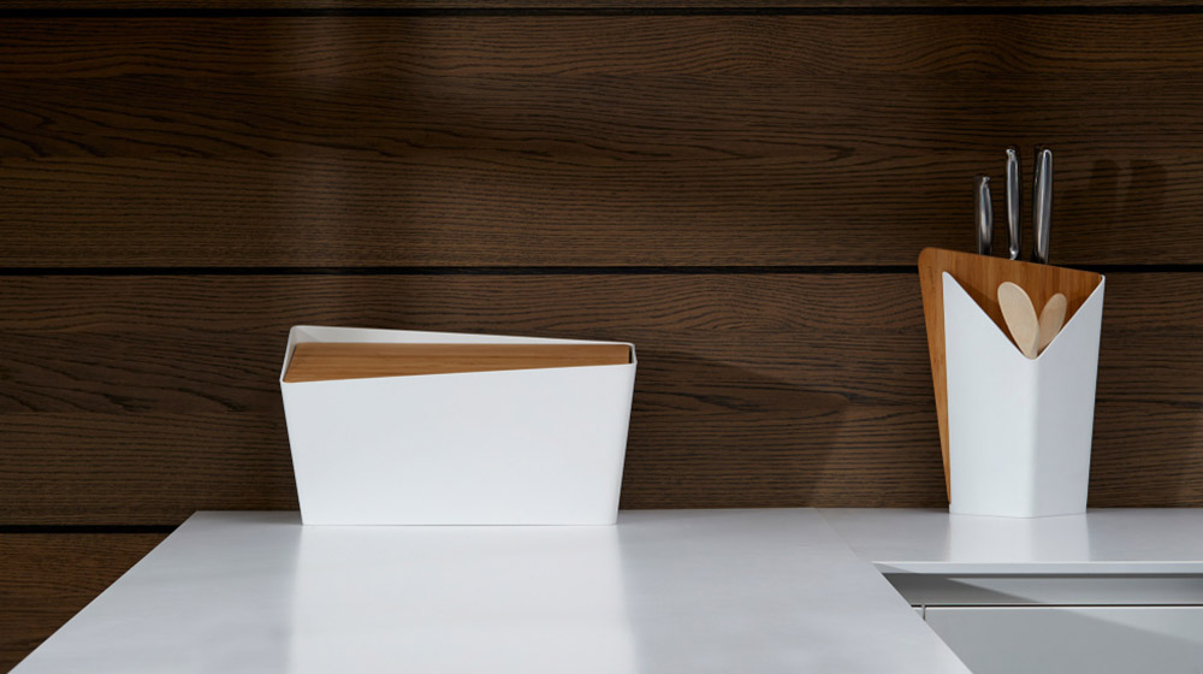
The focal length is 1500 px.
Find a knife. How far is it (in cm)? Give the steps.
Pixel: (1042, 205)
Opposite edges: (1039, 262), (1043, 148)
Size in pixels = √((1043 - 1039)² + (262 - 148)²) = 114 px
Actual size ≈ 12.2 cm
Distance = focal length · actual size / size in pixels = 1500 · 12.2 / 114 = 160.5 cm
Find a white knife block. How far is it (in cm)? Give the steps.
Pixel: (1019, 412)
Opposite edges: (949, 275), (1026, 515)
Size in pixels = √((1026 - 949)² + (515 - 275)²) = 252 px
Actual size ≈ 26.6 cm
Distance = focal length · actual size / size in pixels = 1500 · 26.6 / 252 = 158.3 cm
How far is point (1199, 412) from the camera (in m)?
1.715
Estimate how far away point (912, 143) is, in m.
1.711
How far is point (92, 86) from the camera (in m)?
1.692
